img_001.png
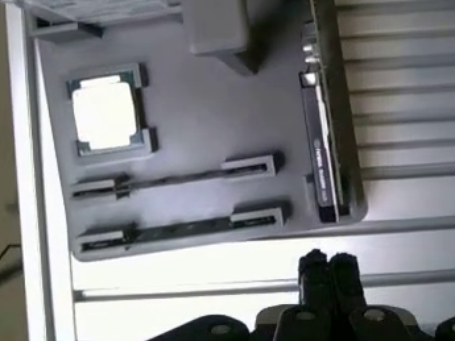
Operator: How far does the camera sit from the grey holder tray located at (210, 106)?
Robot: roughly 36.8 cm
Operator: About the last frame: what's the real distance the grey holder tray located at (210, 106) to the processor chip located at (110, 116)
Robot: roughly 6.9 cm
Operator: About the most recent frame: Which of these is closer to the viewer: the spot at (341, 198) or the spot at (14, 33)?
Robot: the spot at (341, 198)
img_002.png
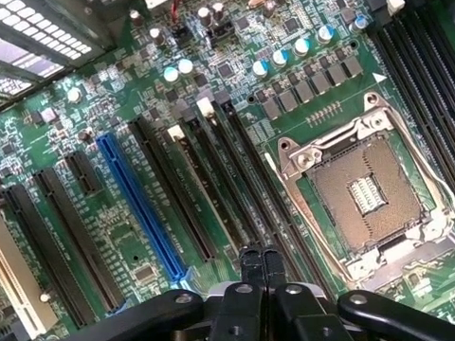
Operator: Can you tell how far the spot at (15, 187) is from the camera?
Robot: roughly 20.9 cm
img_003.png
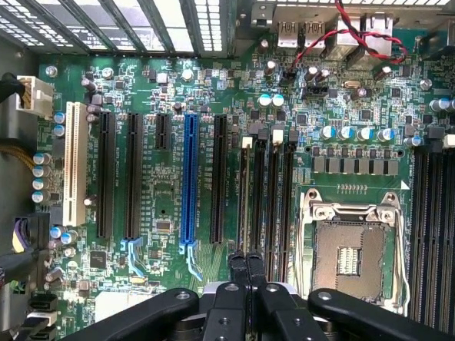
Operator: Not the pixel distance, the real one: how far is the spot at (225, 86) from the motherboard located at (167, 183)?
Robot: roughly 8.2 cm
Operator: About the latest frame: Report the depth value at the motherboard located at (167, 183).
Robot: roughly 22.0 cm
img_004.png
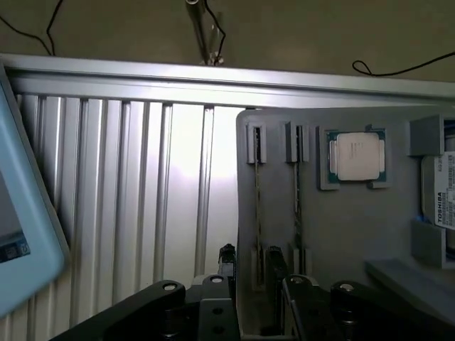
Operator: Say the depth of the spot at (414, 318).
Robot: roughly 7.9 cm
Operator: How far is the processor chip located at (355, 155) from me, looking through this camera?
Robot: roughly 24.2 cm
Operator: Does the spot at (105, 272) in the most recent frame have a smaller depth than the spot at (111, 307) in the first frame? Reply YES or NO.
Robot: YES
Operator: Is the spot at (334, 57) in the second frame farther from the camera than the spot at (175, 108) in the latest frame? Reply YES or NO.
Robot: NO
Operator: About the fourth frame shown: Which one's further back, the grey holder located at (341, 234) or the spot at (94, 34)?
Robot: the spot at (94, 34)
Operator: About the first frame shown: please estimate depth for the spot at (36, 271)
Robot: roughly 40.6 cm
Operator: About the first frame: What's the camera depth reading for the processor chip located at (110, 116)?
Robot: roughly 36.7 cm
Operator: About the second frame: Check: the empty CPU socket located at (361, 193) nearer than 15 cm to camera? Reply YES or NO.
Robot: NO
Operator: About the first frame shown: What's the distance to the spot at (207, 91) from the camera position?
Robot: roughly 36.8 cm
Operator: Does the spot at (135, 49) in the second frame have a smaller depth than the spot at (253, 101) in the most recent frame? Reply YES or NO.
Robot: YES
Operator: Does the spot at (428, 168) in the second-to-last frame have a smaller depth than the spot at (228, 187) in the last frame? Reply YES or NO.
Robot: YES
